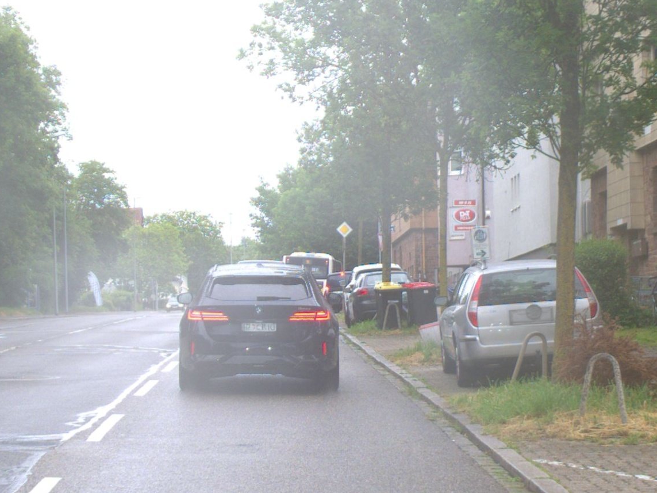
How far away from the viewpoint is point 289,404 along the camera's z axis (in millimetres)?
21874

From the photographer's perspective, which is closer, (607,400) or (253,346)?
(607,400)

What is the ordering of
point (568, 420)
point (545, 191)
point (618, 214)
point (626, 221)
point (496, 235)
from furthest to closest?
point (496, 235) > point (545, 191) > point (618, 214) > point (626, 221) > point (568, 420)

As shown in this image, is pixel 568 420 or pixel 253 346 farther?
pixel 253 346

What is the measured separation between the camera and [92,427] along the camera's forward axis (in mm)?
17945

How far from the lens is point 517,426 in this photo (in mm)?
17062

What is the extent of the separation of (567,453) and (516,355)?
297 inches

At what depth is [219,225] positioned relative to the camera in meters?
22.1

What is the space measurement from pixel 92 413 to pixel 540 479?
21.6ft

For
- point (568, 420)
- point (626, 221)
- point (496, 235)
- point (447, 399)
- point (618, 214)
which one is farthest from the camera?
point (496, 235)

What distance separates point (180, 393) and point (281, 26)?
27082 millimetres

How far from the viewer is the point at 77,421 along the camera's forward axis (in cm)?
1849

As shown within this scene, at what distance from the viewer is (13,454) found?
49.1 feet

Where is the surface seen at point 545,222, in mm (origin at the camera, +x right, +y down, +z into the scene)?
(6264, -683, 56966)

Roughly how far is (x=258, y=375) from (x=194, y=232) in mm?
1757

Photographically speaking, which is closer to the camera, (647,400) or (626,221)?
(647,400)

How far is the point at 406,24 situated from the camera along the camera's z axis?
2996cm

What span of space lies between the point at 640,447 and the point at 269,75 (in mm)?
33383

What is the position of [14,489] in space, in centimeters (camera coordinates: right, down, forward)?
(-203, 156, 1267)

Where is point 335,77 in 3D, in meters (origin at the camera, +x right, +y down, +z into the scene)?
(0.17, -3.94, 46.27)

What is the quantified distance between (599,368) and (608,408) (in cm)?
90

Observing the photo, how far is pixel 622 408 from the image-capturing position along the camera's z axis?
55.8 feet

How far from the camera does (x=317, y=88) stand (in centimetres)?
4673
